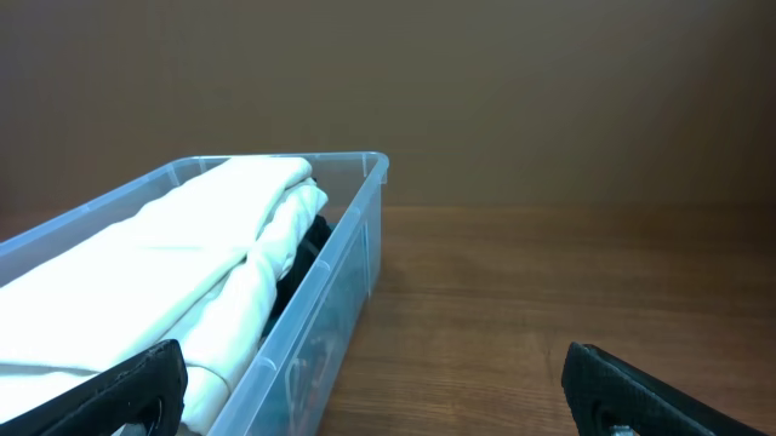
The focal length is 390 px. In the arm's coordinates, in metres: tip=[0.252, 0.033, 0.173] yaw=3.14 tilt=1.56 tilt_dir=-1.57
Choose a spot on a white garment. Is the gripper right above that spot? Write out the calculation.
White garment: at (136, 290)
Spot straight below the gripper: below the picture
Error right in the picture ≈ -0.152 m
Error up in the picture ≈ 0.119 m
Picture right, in the arm's axes = (cos(yaw), sin(yaw)) = (cos(3.14), sin(3.14)) = (-1.000, 0.002)
Picture up, in the arm's axes = (-sin(yaw), cos(yaw)) = (-0.002, -1.000)
Move = error right × picture right + error up × picture up = -0.152 × (-1.000, 0.002) + 0.119 × (-0.002, -1.000) = (0.152, -0.119) m
Goal = tip + move = (0.252, 0.033) + (0.152, -0.119) = (0.404, -0.086) m
Distance to move = √(0.152² + (-0.119)²) = 0.193 m
Lined up (within 0.02 m)? 0.193 ≥ 0.02, so no
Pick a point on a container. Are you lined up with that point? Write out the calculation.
Container: at (275, 403)
Spot straight below the gripper: below the picture
Error right in the picture ≈ -0.055 m
Error up in the picture ≈ 0.053 m
Picture right, in the arm's axes = (cos(yaw), sin(yaw)) = (cos(3.14), sin(3.14)) = (-1.000, 0.002)
Picture up, in the arm's axes = (-sin(yaw), cos(yaw)) = (-0.002, -1.000)
Move = error right × picture right + error up × picture up = -0.055 × (-1.000, 0.002) + 0.053 × (-0.002, -1.000) = (0.055, -0.053) m
Goal = tip + move = (0.252, 0.033) + (0.055, -0.053) = (0.307, -0.020) m
Distance to move = √(0.055² + (-0.053)²) = 0.076 m
Lined up (within 0.02 m)? 0.076 ≥ 0.02, so no
